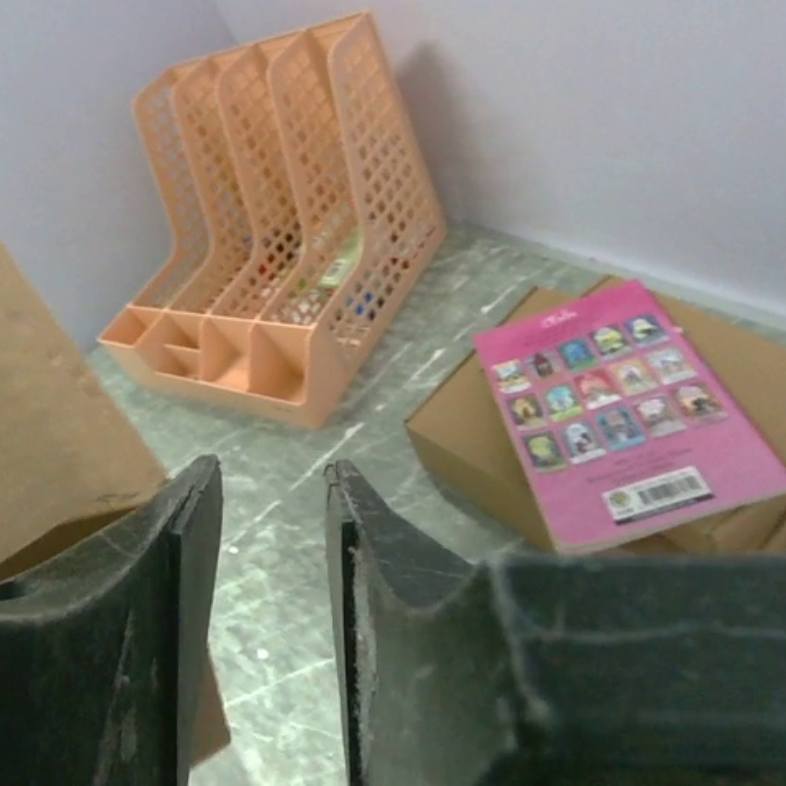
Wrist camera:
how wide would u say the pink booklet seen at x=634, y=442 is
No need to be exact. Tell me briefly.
Approximately 13 cm.
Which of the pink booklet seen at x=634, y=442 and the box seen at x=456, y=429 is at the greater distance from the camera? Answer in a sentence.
I think the box.
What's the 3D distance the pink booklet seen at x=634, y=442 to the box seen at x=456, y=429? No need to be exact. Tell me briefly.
14 cm or so.
